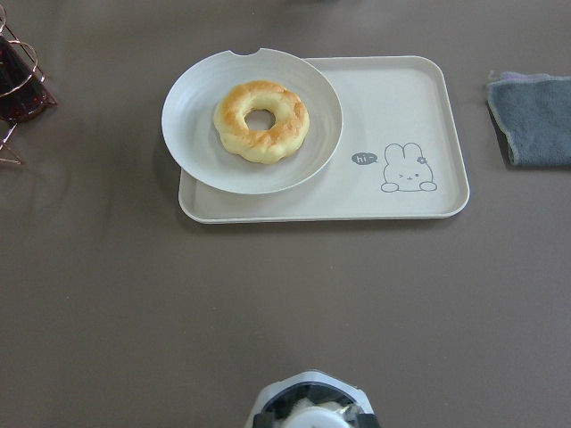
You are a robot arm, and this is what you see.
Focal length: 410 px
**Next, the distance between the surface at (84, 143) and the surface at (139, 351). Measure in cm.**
The distance from the surface at (84, 143) to the surface at (139, 351) is 25.6 centimetres.

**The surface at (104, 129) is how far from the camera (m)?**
Relative to the camera, the surface at (104, 129) sits at a depth of 0.493 metres.

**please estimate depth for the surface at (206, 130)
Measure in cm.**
The depth of the surface at (206, 130) is 47.5 centimetres.

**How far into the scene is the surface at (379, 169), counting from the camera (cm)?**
The camera is separated from the surface at (379, 169) by 45.8 centimetres.

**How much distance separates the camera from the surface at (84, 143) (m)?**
Relative to the camera, the surface at (84, 143) sits at a depth of 0.486 metres.

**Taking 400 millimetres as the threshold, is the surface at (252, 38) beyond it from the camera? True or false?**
True

